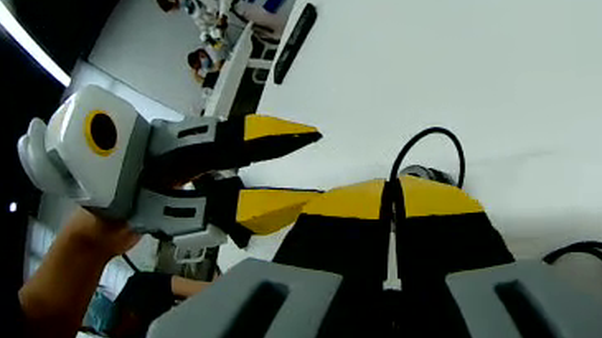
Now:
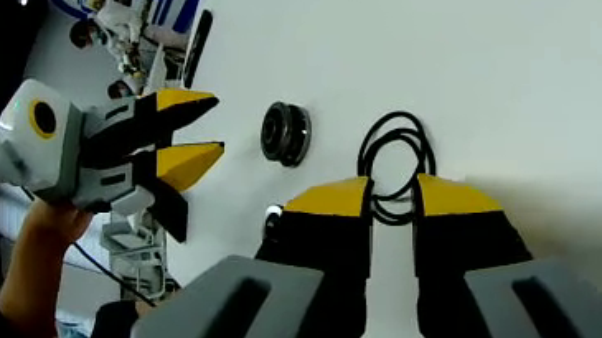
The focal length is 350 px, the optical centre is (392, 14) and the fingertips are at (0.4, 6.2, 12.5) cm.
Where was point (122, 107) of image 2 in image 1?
[201, 128]
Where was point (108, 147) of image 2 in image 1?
[177, 168]
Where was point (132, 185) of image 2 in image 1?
[203, 224]
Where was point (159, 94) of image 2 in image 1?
[248, 118]
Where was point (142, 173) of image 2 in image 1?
[217, 212]
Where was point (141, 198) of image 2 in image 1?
[211, 238]
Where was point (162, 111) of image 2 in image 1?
[250, 140]
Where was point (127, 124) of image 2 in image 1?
[205, 147]
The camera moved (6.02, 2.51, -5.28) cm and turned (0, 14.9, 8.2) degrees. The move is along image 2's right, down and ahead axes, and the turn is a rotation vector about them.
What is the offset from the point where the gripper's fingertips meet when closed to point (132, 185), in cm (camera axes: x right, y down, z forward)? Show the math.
Match in image 1: (203, 224)
Lens distortion: too large to triangulate
Depth by eye: about 15.8 cm
Right of the camera: about -16.7 cm
Down from the camera: about 11.0 cm
From the fingertips = (right, down, depth) - fingertips = (-16.7, 11.0, 15.8) - (0.4, 6.2, 12.5) = (-17.1, 4.8, 3.3) cm
If I closed now, would that point be between the fingertips? no
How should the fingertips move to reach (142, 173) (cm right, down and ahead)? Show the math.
Match in image 1: (217, 212)
Lens distortion: too large to triangulate
Depth by eye: about 16.6 cm
Right of the camera: about -16.2 cm
Down from the camera: about 10.3 cm
From the fingertips = (right, down, depth) - fingertips = (-16.2, 10.3, 16.6) - (0.4, 6.2, 12.5) = (-16.6, 4.1, 4.1) cm
If I closed now, would that point be between the fingertips? no
